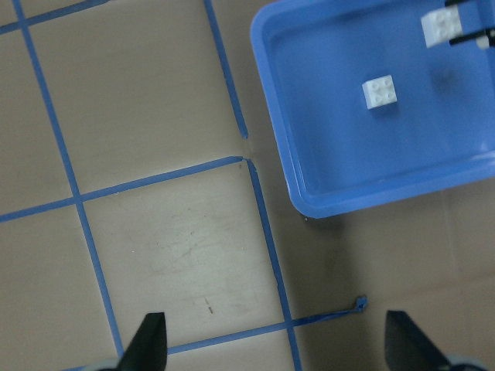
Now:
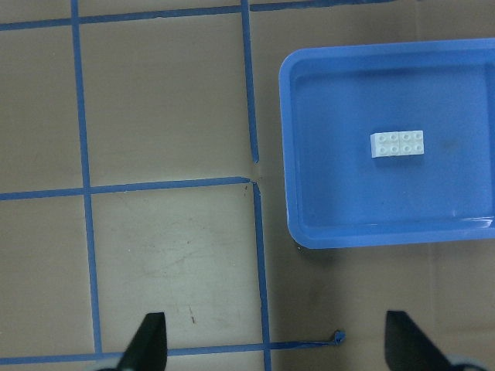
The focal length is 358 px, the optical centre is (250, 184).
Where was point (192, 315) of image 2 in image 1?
[208, 306]
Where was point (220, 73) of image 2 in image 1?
[189, 49]
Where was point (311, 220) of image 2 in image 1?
[313, 188]
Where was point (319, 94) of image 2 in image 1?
[299, 52]
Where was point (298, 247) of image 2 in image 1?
[304, 219]
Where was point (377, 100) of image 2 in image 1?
[362, 47]
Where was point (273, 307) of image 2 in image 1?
[290, 283]
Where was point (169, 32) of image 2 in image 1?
[127, 15]
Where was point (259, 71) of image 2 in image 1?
[230, 39]
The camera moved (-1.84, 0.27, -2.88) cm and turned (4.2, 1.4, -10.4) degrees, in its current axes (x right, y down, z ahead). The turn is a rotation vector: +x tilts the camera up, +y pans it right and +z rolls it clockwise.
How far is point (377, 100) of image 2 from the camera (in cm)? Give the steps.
Match in image 1: (362, 47)
Lens distortion: small
Without the rotation = (362, 47) rotated by (-4.2, -1.4, 10.4) degrees = (370, 98)
Disparity in x = 370 - 377 = -7 px, too small to triangulate
Depth by eye ≈ 50.2 cm
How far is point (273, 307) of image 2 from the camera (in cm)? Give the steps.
Match in image 1: (290, 283)
Lens distortion: small
Without the rotation = (290, 283) rotated by (-4.2, -1.4, 10.4) degrees = (261, 317)
Disparity in x = 261 - 273 = -12 px
Pixels from centre = 261 - 250 = 11 px
Depth = (focal length * move right - pixels from centre * move ahead) / disparity = (358 * (-1.84) - 11 * (-2.88)) / (-12) = (-658.72 - (-31.68)) / (-12) = -627.04 / (-12) = 52.3 cm
